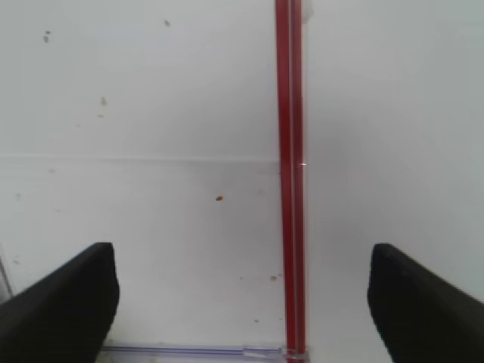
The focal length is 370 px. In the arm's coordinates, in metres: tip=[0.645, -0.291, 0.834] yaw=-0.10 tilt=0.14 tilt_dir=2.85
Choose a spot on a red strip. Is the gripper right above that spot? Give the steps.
Red strip: pixel (288, 215)
Spot straight below the gripper: (260, 195)
Gap right in the picture ≈ 0.013 m
Gap up in the picture ≈ -0.010 m
Picture right, in the arm's axes = (cos(yaw), sin(yaw)) = (cos(-0.10), sin(-0.10)) = (0.995, -0.100)
Picture up, in the arm's axes = (-sin(yaw), cos(yaw)) = (0.100, 0.995)
Move = gap right × picture right + gap up × picture up = 0.013 × (0.995, -0.100) + (-0.010) × (0.100, 0.995) = (0.012, -0.011) m
New position = tip + move = (0.645, -0.291) + (0.012, -0.011) = (0.657, -0.302) m
Distance to move = √(0.012² + (-0.011)²) = 0.016 m
Lined up (within 0.02 m)? 0.016 < 0.02, so yes
